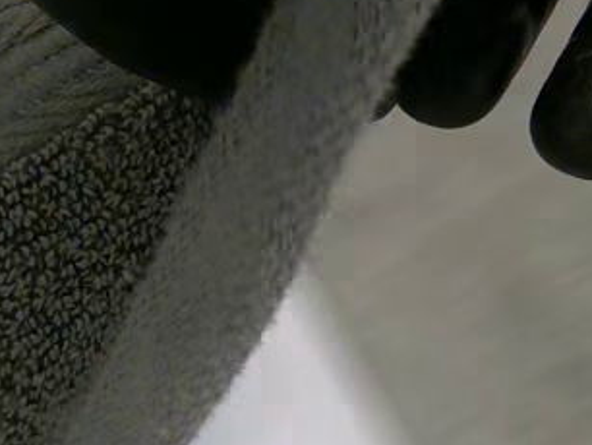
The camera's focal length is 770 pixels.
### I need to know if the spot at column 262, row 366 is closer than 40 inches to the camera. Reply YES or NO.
YES

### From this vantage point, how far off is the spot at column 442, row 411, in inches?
Seen from the camera, the spot at column 442, row 411 lies at a depth of 23.0 inches.

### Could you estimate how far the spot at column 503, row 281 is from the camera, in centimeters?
The spot at column 503, row 281 lies at roughly 55.0 centimeters from the camera.

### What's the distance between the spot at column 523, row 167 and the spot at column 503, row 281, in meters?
The distance separating the spot at column 523, row 167 and the spot at column 503, row 281 is roughly 0.084 meters.

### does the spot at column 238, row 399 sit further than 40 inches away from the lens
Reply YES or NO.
NO

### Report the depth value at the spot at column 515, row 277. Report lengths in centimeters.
From the lens, the spot at column 515, row 277 is about 54.6 centimeters away.

